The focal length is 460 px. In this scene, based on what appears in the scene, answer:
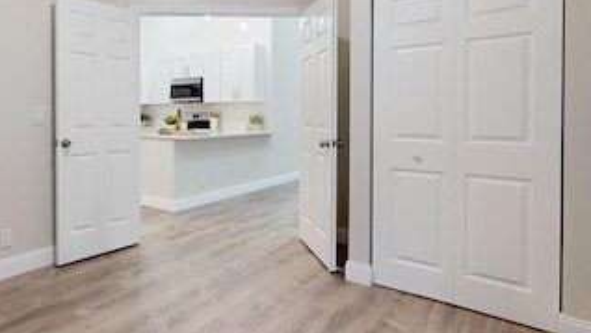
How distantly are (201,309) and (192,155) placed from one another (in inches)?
122

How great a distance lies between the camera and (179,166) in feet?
17.8

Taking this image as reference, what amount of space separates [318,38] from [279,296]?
6.23 feet

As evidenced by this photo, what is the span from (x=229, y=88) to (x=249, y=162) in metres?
1.24

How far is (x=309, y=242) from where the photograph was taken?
406 centimetres

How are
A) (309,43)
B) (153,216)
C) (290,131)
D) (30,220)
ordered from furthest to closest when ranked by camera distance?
(290,131) → (153,216) → (309,43) → (30,220)

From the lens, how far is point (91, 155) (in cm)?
345

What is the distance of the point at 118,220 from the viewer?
372 centimetres

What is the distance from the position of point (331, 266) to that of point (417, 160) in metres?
1.00

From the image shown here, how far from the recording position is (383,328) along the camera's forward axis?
2.76 metres

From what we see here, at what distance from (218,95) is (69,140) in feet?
13.4

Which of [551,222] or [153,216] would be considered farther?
[153,216]

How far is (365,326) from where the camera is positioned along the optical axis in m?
2.77

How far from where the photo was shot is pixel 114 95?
3570 mm

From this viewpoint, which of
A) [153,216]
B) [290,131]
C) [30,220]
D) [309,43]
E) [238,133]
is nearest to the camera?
[30,220]

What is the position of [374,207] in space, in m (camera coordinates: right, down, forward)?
(0.47, 0.25, 3.29)

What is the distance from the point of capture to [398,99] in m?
3.12

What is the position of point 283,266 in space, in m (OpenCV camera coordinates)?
(-0.14, 0.74, 3.64)

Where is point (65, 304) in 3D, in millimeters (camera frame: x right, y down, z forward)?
(-1418, 849, 2703)

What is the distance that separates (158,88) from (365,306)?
590 centimetres

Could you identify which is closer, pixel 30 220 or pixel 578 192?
pixel 578 192

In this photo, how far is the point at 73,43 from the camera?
10.5 feet
